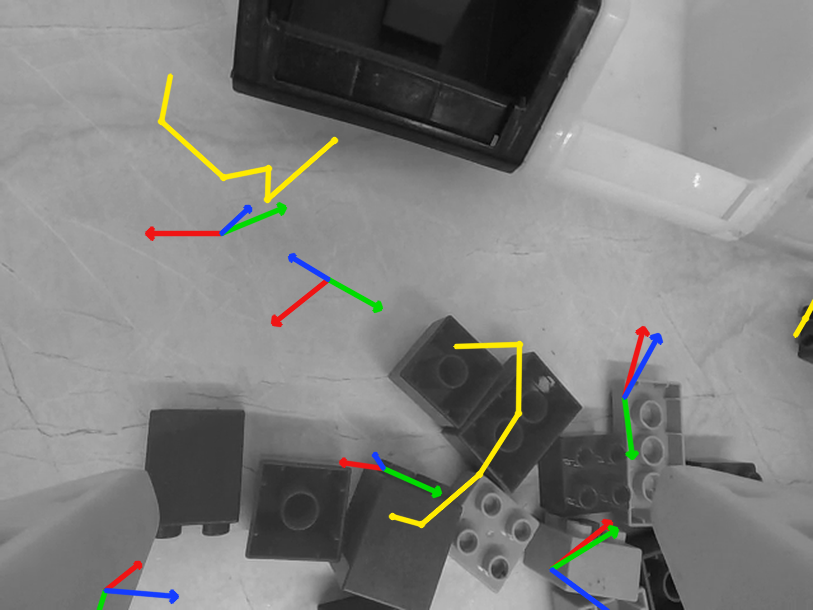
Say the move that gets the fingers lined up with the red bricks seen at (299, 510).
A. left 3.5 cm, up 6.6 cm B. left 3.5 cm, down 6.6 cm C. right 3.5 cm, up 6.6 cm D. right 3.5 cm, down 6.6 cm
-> B.
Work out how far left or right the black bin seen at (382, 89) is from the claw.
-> left 0.7 cm
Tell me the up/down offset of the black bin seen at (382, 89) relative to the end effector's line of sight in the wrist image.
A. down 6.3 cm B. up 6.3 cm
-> B.
